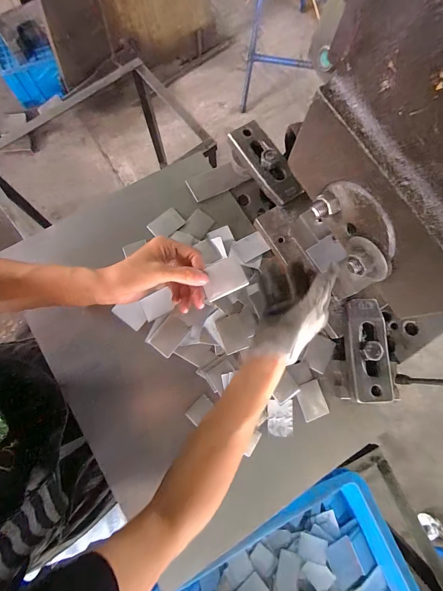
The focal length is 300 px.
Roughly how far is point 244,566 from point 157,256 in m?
0.528

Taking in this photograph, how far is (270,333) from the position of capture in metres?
0.319

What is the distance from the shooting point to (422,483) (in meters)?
1.081

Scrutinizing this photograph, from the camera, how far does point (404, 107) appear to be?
0.517ft

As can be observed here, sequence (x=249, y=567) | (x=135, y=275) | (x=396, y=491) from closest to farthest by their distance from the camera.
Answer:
(x=135, y=275)
(x=249, y=567)
(x=396, y=491)

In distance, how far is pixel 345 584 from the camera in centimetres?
48.0

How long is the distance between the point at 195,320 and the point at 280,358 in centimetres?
14.9

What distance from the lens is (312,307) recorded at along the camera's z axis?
0.317 m

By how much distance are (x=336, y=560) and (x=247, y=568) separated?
0.148m

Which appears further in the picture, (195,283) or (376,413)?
(376,413)

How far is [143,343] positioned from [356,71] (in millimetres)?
359

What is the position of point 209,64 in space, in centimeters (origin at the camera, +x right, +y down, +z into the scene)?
(-6.1, -117.6, 151.3)

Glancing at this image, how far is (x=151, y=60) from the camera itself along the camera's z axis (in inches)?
54.71

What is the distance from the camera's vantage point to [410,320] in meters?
0.442

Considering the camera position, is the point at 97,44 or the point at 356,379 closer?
the point at 356,379

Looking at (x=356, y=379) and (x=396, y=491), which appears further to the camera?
(x=396, y=491)

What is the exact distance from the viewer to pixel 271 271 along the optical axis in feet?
1.242

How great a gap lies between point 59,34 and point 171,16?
0.486 meters

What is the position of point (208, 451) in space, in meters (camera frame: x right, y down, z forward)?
(-0.013, 0.155, 0.295)

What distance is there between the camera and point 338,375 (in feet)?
1.324

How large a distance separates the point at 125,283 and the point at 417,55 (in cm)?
27.1

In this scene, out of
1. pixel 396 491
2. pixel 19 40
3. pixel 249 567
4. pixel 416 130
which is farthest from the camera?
pixel 19 40

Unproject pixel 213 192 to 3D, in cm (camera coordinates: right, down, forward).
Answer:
(-1.2, -16.1, 46.5)
